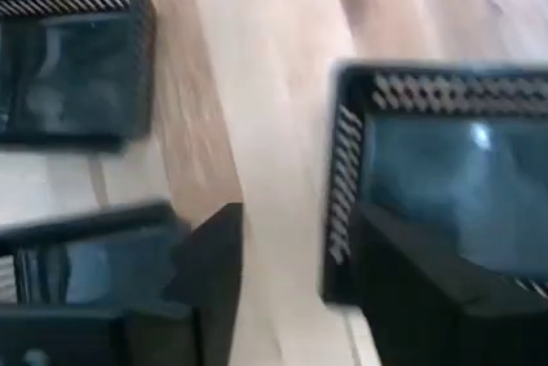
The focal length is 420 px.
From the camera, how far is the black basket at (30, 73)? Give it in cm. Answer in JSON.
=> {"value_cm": 30.0}
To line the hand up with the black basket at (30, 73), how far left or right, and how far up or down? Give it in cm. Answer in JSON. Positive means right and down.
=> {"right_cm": -17.5, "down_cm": -0.1}
